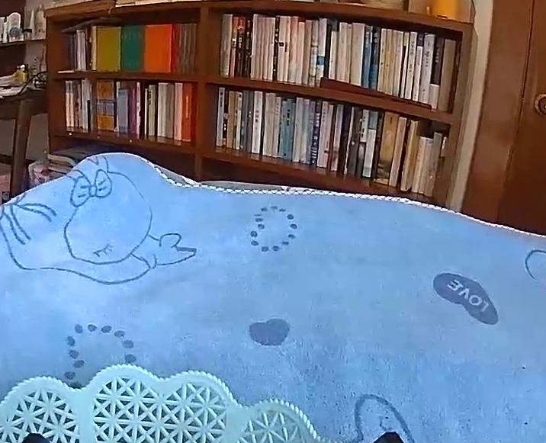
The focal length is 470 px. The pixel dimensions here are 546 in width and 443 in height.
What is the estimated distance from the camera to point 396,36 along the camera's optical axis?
1.265m

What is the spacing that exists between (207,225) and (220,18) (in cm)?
120.8

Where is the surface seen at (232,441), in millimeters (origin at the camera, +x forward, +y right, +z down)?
(204, -18, 103)

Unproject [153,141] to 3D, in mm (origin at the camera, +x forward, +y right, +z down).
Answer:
(1710, -436, -310)

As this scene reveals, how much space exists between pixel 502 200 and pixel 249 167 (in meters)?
0.848

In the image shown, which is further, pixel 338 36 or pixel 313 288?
pixel 338 36

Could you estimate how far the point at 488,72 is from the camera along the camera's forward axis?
1323mm

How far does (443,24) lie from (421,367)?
1088mm

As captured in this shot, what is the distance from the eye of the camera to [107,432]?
0.653ft

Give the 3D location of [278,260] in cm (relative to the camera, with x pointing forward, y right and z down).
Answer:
(44.5, 0.5, 3.7)

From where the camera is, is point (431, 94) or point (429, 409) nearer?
point (429, 409)

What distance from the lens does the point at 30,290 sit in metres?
0.290

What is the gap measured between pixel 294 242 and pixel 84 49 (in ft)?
5.715

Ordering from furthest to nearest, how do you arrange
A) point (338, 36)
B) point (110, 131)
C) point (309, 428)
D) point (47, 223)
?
point (110, 131) > point (338, 36) > point (47, 223) > point (309, 428)

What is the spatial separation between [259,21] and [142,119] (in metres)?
0.615

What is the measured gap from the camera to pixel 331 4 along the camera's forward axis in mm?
1266

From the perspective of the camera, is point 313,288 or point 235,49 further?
point 235,49

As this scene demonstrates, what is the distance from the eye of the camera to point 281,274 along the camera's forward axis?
0.422m

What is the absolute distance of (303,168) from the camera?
1470 mm

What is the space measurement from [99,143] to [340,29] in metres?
1.130

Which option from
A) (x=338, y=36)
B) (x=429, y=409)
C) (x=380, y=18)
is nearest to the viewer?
(x=429, y=409)

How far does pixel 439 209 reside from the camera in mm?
565

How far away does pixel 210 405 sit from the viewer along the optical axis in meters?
0.209
